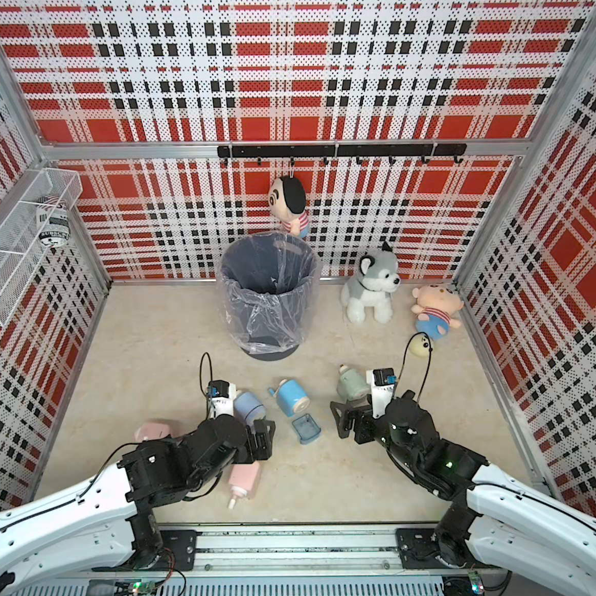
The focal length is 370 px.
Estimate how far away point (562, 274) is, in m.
0.853
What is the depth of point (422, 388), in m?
0.574
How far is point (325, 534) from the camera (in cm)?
78.1
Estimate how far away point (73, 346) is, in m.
1.095
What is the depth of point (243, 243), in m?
0.940
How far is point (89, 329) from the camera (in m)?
1.181
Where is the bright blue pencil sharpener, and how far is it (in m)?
(293, 395), 0.901 m
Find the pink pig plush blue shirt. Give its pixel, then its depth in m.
(436, 306), 1.080 m
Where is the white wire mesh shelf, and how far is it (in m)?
(28, 231), 0.816 m
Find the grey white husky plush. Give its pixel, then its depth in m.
(372, 287), 1.026 m
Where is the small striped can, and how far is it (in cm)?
(53, 228), 77.9 cm
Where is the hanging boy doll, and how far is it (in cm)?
(293, 215), 94.8 cm
